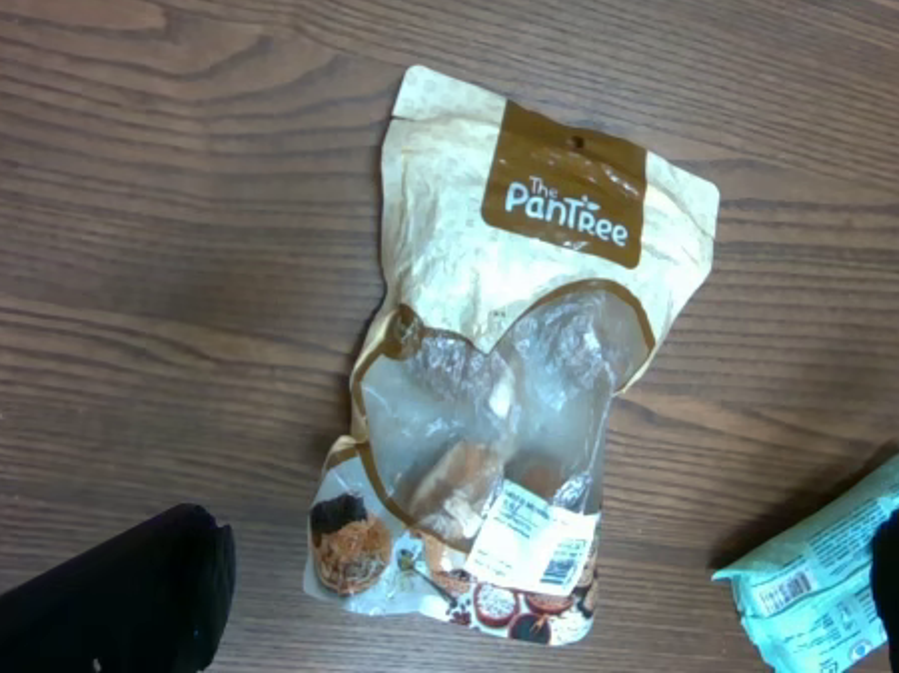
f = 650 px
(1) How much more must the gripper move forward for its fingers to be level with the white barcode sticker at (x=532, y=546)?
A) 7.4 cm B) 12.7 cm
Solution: B)
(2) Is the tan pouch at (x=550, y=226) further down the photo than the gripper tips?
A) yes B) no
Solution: B)
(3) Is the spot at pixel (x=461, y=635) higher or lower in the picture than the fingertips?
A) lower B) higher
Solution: A)
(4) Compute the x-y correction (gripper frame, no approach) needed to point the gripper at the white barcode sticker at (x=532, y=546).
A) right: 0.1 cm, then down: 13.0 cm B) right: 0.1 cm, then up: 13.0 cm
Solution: A)
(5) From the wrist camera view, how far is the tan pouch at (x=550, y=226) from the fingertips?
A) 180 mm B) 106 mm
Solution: A)
